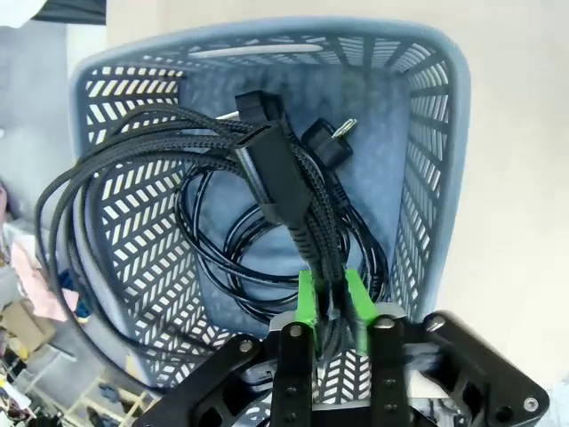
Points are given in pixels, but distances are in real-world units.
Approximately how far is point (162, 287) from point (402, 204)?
22.6 cm

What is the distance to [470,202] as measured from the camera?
250mm

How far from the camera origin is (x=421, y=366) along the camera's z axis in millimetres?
100

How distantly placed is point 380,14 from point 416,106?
3.30 inches

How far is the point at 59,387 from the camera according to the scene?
3135 mm

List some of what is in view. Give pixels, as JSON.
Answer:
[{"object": "black braided cable", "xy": [268, 169]}]

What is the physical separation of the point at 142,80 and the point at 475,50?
0.262 metres

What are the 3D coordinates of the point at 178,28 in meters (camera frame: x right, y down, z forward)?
(-0.100, -0.176, 0.251)

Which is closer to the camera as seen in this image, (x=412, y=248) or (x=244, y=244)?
(x=412, y=248)

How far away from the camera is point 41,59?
133.8cm

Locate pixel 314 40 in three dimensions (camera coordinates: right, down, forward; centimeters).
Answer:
(1.4, -8.8, 14.2)

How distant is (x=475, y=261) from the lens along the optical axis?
0.880 feet

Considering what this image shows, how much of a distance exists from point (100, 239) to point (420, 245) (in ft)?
0.699

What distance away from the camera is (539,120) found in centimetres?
20.5

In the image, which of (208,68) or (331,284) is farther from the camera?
(208,68)

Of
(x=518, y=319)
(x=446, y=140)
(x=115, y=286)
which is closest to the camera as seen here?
(x=446, y=140)

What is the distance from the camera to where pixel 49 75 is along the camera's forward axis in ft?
4.487

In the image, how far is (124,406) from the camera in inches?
92.36
